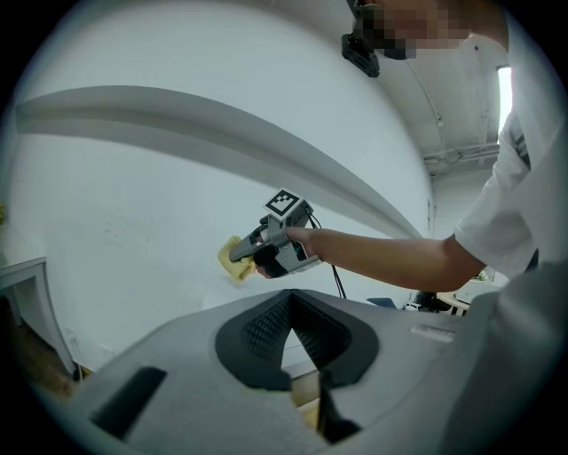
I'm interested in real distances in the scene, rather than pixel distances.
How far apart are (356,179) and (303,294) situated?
0.71 m

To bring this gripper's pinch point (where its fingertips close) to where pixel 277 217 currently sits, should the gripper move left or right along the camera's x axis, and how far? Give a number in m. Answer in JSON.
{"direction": "left", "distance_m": 0.024}

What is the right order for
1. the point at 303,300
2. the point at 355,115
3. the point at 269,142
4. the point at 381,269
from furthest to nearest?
the point at 355,115 > the point at 269,142 > the point at 381,269 > the point at 303,300

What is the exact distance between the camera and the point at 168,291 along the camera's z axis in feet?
1.22

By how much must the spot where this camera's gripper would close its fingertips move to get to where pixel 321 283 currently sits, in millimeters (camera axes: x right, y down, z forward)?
(191, 265, 595)

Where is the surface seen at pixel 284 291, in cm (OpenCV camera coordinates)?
(-0.1, 5.3, 10.2)

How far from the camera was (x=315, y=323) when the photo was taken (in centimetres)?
7.6

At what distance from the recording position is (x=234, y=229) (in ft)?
1.63

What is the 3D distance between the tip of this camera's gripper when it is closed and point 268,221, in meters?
0.16

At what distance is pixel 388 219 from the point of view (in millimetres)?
1123

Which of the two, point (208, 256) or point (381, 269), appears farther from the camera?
point (208, 256)

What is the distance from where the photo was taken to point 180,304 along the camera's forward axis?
390 mm

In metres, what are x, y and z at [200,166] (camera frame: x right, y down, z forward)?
(-0.323, -0.225, 0.429)

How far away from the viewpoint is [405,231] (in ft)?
4.54

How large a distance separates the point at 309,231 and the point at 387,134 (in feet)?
4.19

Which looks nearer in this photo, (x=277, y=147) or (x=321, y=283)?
(x=277, y=147)

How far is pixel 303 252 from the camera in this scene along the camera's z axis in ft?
0.77

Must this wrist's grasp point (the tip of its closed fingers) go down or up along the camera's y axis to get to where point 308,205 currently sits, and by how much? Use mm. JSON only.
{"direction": "up", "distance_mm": 96}

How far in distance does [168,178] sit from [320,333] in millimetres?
595

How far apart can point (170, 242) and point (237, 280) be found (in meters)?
0.33

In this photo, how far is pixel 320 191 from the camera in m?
0.70

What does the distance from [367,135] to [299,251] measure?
2.974 feet

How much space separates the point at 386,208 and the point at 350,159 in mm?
594

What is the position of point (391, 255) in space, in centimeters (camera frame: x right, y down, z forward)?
(16.0, 4.4, 17.0)

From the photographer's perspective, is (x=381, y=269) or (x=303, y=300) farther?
(x=381, y=269)

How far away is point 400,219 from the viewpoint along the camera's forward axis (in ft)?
3.36

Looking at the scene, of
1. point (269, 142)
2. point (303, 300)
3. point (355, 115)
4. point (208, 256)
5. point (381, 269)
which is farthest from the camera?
point (355, 115)
